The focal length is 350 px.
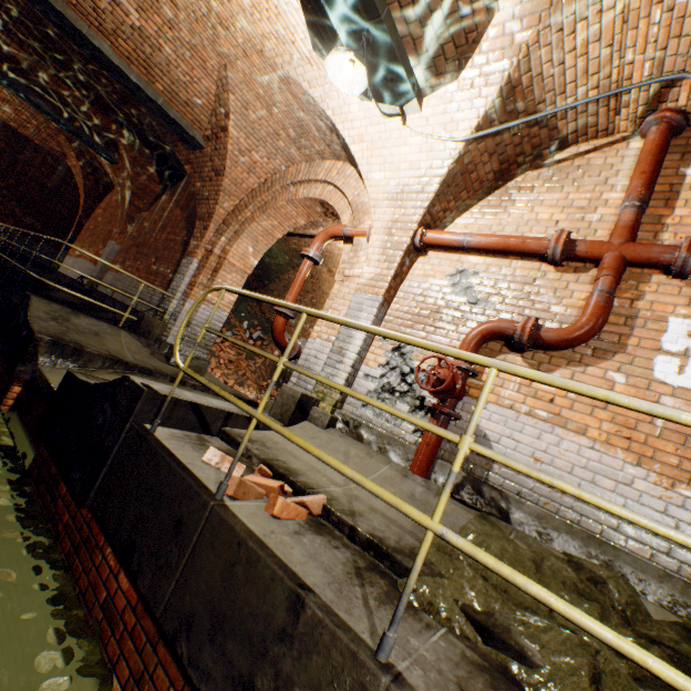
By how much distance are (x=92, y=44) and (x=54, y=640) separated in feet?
25.6

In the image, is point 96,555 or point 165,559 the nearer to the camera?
point 165,559

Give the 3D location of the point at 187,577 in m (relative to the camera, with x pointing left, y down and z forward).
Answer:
(0.89, 1.31, 2.00)

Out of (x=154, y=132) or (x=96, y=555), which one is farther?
(x=154, y=132)

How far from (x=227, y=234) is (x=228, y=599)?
7.13m

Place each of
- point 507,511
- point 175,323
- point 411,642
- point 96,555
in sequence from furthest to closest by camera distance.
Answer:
point 175,323 → point 507,511 → point 96,555 → point 411,642

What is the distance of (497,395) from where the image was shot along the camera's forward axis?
367 cm

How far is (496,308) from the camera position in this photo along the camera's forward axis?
13.1ft

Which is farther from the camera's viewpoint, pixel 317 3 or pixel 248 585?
pixel 317 3

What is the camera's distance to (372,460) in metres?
3.80

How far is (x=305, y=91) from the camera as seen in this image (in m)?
5.06

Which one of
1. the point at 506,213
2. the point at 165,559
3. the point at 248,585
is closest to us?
the point at 248,585

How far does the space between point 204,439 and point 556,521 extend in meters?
3.14

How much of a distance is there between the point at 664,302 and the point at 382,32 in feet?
12.2

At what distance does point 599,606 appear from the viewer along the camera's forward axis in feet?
7.46

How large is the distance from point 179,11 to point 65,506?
629 cm

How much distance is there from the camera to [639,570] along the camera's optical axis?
2639mm

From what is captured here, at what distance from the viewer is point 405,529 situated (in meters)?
2.75

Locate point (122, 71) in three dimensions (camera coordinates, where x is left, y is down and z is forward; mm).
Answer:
(3772, -4635, 5947)

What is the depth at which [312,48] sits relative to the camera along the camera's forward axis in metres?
4.36

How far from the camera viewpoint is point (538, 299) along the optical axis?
149 inches

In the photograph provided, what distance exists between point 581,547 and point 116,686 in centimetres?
334

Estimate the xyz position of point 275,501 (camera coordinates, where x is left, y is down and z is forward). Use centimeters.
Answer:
(46, 102, 232)
